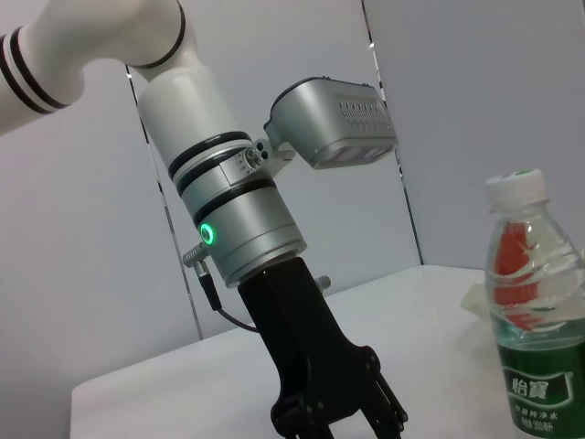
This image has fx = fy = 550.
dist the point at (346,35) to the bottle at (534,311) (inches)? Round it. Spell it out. twenty-nine inches
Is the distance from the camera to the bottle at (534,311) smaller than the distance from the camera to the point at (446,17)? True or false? true
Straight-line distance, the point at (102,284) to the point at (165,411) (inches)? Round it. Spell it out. twelve inches
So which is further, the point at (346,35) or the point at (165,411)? the point at (346,35)
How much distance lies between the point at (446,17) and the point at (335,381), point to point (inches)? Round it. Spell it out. twenty-four inches
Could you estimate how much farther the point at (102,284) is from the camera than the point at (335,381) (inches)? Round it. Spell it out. nineteen inches
